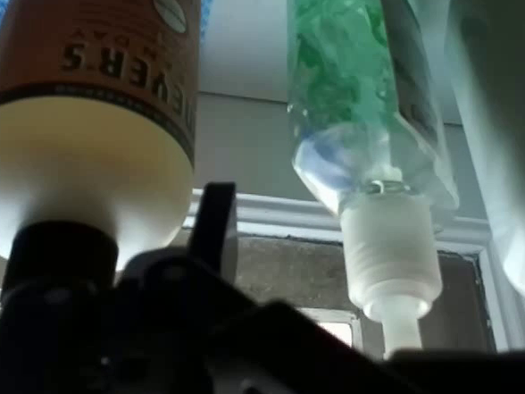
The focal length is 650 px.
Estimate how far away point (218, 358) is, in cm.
9.3
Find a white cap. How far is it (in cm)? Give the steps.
Position in the image: (387, 222)
Endpoints: (348, 279), (439, 266)
Size in the image = sqrt((439 - 348)**2 + (279 - 266)**2) = 92 px
Real size ~ 2.6 cm
Distance from the camera = focal length * real size / size in the image = 650 * 2.6 / 92 = 18.4 cm
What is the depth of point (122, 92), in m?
0.181
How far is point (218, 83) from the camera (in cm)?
32.2
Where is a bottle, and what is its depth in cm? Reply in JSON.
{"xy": [371, 160], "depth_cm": 20.0}
